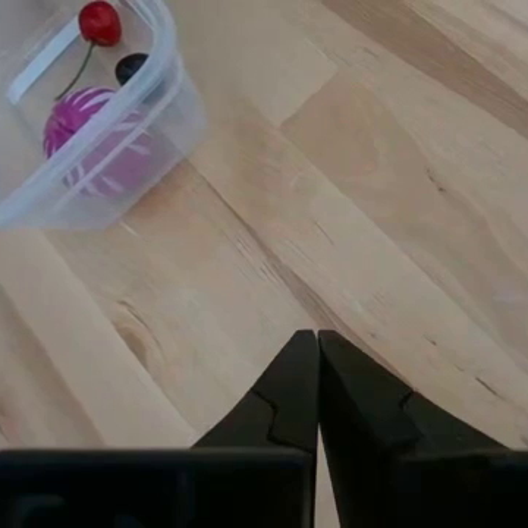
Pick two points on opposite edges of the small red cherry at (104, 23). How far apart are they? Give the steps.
True size ≈ 2.3 cm
Edges: (79, 23), (121, 23)
Size in the image = 121 - 79 = 42 px
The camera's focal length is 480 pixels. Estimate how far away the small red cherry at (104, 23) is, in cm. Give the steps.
Distance from the camera = focal length × true size / size in the image = 480 × 2.3 / 42 = 26.3 cm
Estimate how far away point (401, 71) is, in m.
0.246
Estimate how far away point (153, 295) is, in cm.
26.2
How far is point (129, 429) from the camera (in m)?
0.255
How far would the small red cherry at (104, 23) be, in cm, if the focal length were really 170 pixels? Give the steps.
Distance from the camera = focal length × true size / size in the image = 170 × 2.3 / 42 = 9.3 cm
